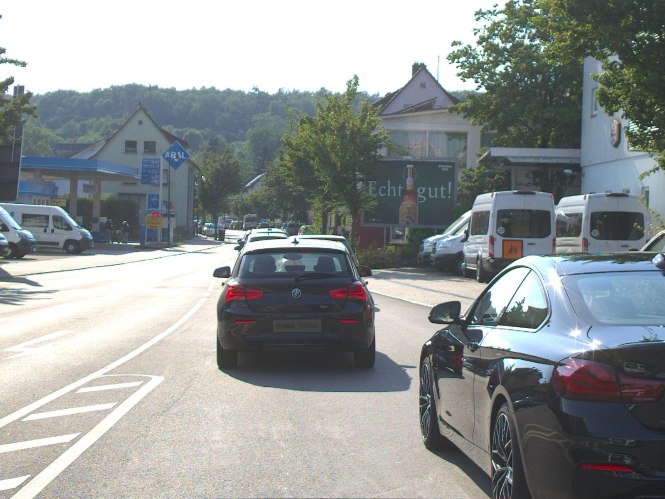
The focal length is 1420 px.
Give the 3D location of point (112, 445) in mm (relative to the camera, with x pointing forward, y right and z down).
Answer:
(10156, -1568, 1387)

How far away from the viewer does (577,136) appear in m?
54.2

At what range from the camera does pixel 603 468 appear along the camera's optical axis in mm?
5967

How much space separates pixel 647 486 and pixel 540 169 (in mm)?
51586

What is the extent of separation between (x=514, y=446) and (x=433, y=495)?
1.33 m

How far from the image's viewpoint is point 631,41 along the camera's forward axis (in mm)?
18786

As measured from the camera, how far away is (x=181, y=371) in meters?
15.8

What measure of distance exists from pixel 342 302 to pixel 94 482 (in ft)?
21.7

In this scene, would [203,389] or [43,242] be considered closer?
[203,389]

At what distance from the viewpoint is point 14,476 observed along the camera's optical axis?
876cm

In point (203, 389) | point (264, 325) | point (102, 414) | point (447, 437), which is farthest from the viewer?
point (264, 325)

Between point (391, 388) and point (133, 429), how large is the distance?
3.72 m

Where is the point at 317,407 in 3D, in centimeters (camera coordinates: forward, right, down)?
(1243, -13, 137)

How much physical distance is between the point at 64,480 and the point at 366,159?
45.5 m

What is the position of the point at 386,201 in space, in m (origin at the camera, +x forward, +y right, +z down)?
(57.00, 2.18, -1.92)

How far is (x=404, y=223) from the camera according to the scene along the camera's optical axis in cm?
5699

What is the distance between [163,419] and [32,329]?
1014cm

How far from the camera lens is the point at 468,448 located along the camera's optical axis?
946 cm

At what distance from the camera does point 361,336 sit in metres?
15.0

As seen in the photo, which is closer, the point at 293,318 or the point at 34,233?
the point at 293,318

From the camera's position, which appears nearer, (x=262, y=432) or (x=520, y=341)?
(x=520, y=341)

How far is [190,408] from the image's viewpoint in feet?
40.2

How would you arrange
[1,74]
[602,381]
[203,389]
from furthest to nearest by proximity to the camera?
[1,74], [203,389], [602,381]
